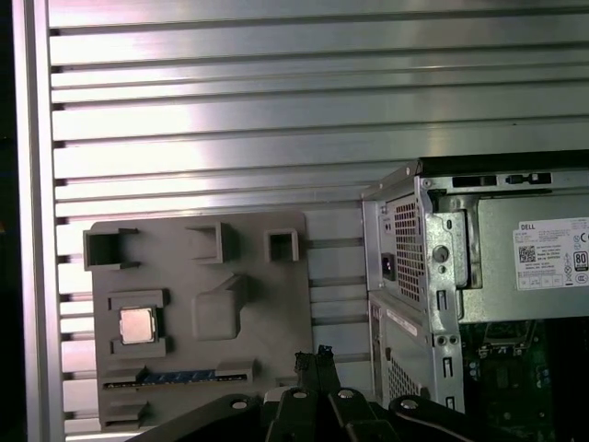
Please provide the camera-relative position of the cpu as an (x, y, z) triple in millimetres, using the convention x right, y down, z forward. (-153, 97, 353)
